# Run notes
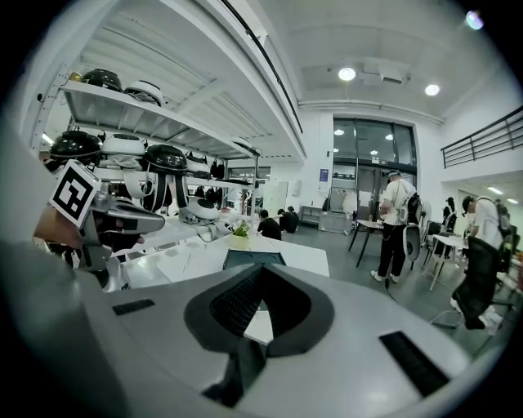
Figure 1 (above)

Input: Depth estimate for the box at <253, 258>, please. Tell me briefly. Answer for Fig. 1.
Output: It's 0.50 m away.
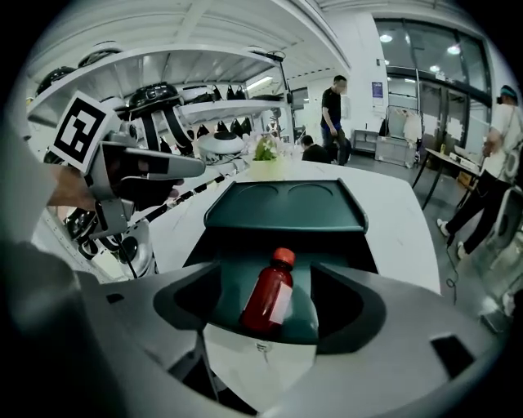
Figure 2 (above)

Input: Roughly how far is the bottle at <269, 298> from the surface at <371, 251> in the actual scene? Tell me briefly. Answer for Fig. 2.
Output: 0.13 m or so.
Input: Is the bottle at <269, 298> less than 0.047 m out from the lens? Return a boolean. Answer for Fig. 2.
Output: false
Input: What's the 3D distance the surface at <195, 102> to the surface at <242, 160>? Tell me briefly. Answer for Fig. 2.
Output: Roughly 0.50 m in a straight line.
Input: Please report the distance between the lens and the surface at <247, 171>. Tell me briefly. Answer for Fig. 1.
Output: 5.63 m or so.
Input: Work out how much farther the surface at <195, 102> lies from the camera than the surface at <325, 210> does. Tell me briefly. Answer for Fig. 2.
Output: by 0.37 m
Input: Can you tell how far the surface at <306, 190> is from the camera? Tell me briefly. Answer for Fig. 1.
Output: 4.51 m from the camera.
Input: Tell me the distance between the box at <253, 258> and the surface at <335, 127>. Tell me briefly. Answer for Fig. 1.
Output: Straight line: 5.75 m.
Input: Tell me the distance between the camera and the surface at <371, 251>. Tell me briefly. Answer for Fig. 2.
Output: I'd say 0.12 m.
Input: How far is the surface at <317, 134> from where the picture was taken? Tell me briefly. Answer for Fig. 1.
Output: Around 4.18 m.
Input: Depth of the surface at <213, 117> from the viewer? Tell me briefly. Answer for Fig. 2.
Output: Roughly 0.99 m.
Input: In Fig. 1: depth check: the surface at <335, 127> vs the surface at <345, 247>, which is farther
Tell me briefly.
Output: The surface at <335, 127> is further.
